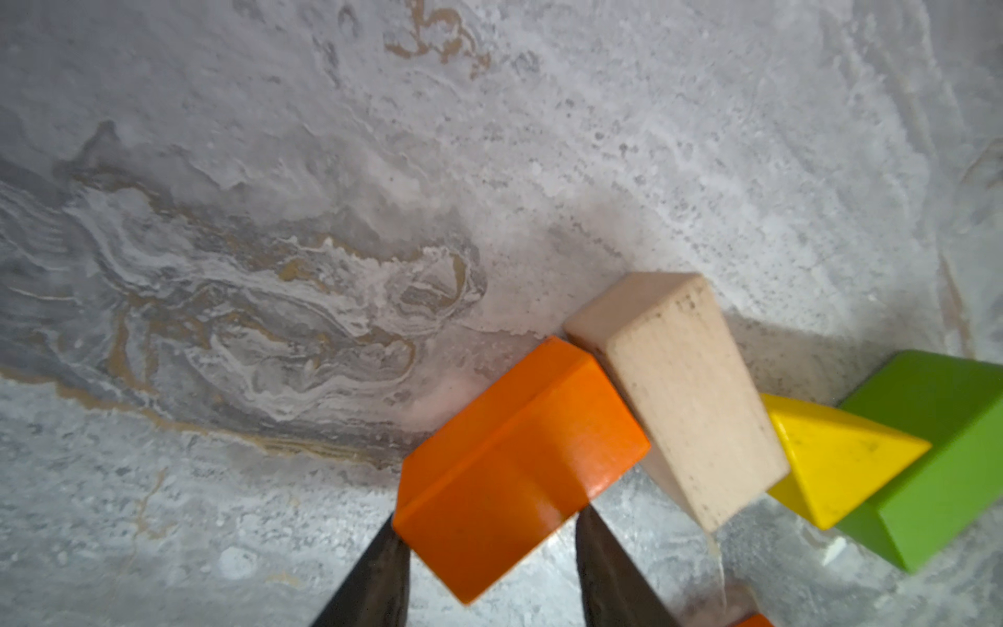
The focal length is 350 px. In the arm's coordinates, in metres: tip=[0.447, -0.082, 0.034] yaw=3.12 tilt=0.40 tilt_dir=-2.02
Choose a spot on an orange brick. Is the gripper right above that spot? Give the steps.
Orange brick: at (521, 461)
Going straight down, the gripper lands at: (492, 519)
Offset right in the picture: about 0.003 m
Offset up in the picture: about 0.024 m
Picture right, in the arm's axes = (cos(yaw), sin(yaw)) = (cos(3.12), sin(3.12)) = (-1.000, 0.022)
Picture up, in the arm's axes = (-sin(yaw), cos(yaw)) = (-0.022, -1.000)
Move = offset right * picture right + offset up * picture up = 0.003 * (-1.000, 0.022) + 0.024 * (-0.022, -1.000) = (-0.004, -0.024) m
New position = tip + move = (0.447, -0.082) + (-0.004, -0.024) = (0.443, -0.106) m
Distance to move = sqrt((-0.004)^2 + (-0.024)^2) = 0.024 m
Lined up (within 0.02 m)? 0.024 >= 0.02, so no
